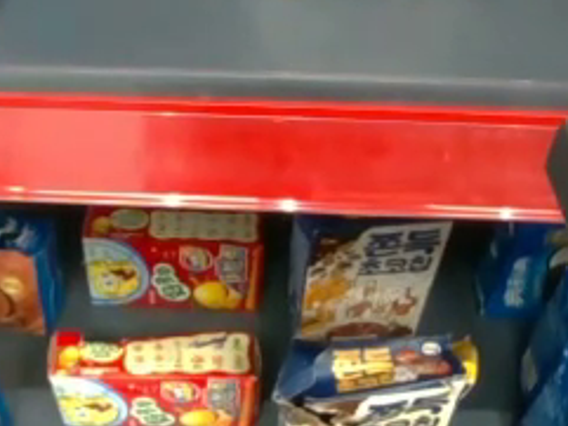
Can you tell how far pixel (x=253, y=20) is from the camera? Roughly is fine.
0.30 m
is pixel (x=406, y=3) behind pixel (x=222, y=354) depth-wise
True or false?
false
Depth of pixel (x=399, y=401) from the viewer? Roughly is fine.
0.50 m
How far is pixel (x=175, y=156) from where the picture was taken? Roughly is fine.
0.28 m
Between pixel (x=15, y=342) and pixel (x=175, y=156), what's the distance? Roughly is fine.
0.44 m
